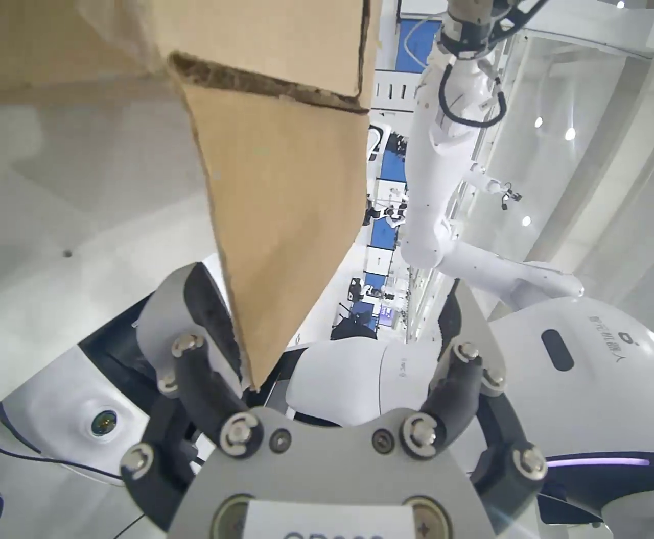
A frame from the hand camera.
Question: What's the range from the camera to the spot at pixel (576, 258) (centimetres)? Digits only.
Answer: 524.7

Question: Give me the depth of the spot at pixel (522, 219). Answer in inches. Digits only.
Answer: 263.1

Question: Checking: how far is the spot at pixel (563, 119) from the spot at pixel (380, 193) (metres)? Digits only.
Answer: 4.642

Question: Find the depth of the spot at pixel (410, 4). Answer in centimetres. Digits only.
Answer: 474.3

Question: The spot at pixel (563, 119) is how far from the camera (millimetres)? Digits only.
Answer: 5261

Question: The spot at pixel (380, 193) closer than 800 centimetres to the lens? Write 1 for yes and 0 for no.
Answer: 1

